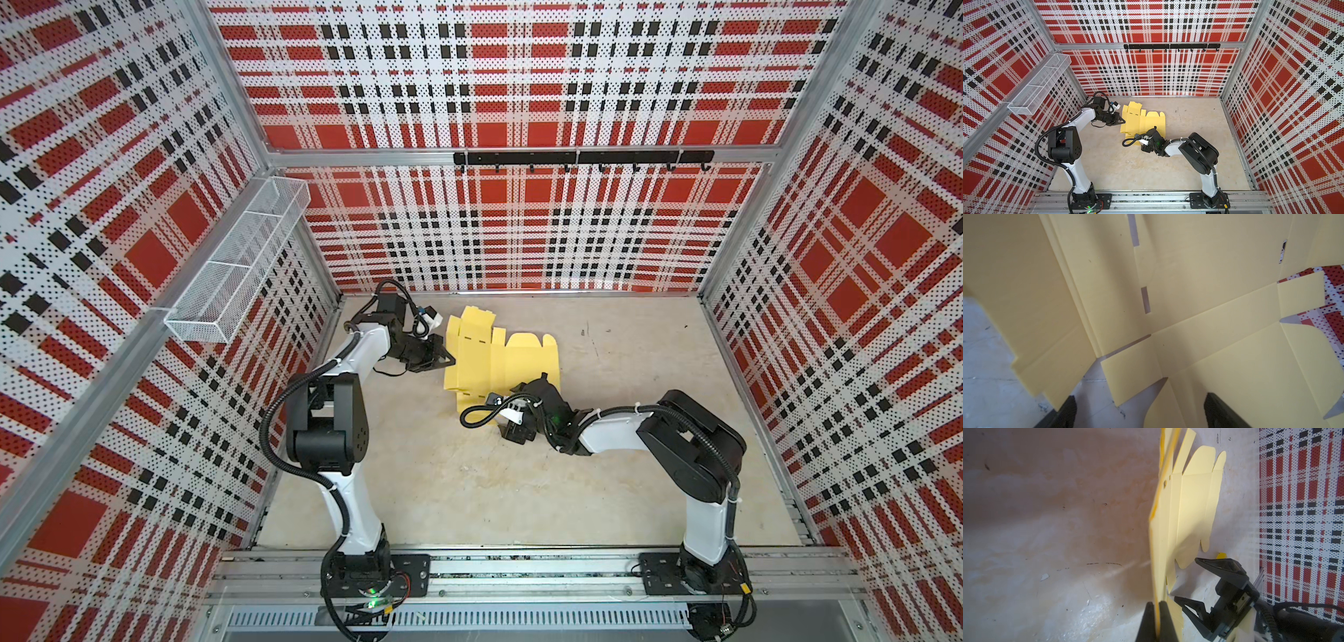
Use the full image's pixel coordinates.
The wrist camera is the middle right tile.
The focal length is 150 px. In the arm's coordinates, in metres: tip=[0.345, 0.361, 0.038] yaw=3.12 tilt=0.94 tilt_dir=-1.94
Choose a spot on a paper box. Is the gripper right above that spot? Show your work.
Paper box: pixel (1198, 260)
Where the gripper would land: (1122, 401)
Error right in the picture ≈ 0.035 m
Error up in the picture ≈ 0.093 m
Picture right, in the arm's axes = (cos(yaw), sin(yaw)) = (cos(3.12), sin(3.12)) = (-1.000, 0.022)
Picture up, in the arm's axes = (-sin(yaw), cos(yaw)) = (-0.022, -1.000)
Move = error right × picture right + error up × picture up = 0.035 × (-1.000, 0.022) + 0.093 × (-0.022, -1.000) = (-0.037, -0.092) m
Target = tip + move = (0.345, 0.361) + (-0.037, -0.092) = (0.308, 0.269) m
Length of the move = √((-0.037)² + (-0.092)²) = 0.099 m
Lined up (within 0.02 m)? 0.099 ≥ 0.02, so no
